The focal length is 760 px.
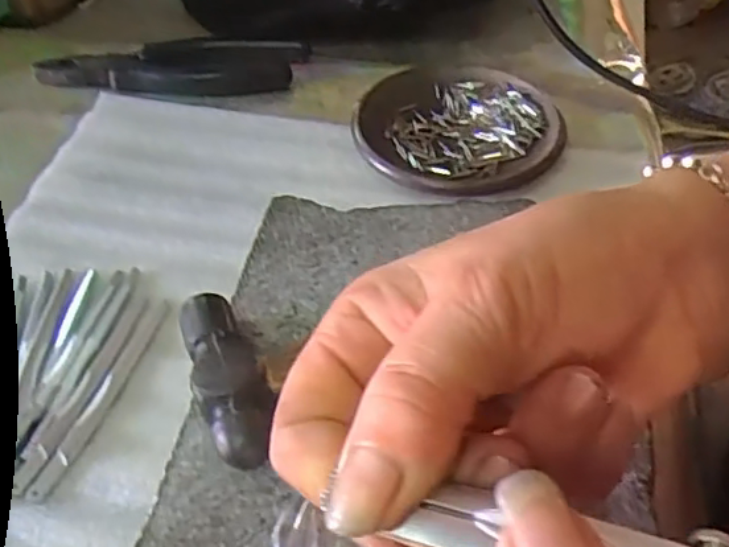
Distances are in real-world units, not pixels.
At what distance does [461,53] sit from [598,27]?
0.11m

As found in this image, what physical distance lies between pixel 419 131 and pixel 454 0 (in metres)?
0.15

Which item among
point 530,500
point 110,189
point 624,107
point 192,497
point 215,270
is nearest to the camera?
point 530,500

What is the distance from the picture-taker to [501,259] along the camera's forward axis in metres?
0.17

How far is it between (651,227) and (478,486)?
0.08 metres

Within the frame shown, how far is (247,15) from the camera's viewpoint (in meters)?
0.54

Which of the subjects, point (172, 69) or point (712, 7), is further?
point (712, 7)

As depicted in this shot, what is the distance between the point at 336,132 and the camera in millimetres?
438

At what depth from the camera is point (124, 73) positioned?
1.533 ft

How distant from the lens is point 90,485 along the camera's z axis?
0.29 meters

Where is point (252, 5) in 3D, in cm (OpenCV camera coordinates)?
(-7.9, -18.9, 53.3)

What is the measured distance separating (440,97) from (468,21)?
101 millimetres

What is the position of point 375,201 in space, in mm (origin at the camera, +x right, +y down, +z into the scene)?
(6, -38, 399)

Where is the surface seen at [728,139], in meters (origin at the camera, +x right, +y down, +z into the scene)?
(0.617, -0.227, 1.280)

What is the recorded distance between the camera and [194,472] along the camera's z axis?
237mm

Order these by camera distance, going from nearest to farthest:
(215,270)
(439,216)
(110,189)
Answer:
1. (439,216)
2. (215,270)
3. (110,189)

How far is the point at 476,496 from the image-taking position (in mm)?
151

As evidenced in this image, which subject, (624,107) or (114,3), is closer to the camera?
(624,107)

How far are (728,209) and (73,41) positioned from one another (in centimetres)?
48.1

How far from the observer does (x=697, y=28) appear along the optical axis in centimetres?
156.8

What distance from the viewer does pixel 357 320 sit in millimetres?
188

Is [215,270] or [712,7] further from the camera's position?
[712,7]

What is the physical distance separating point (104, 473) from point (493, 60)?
1.181ft
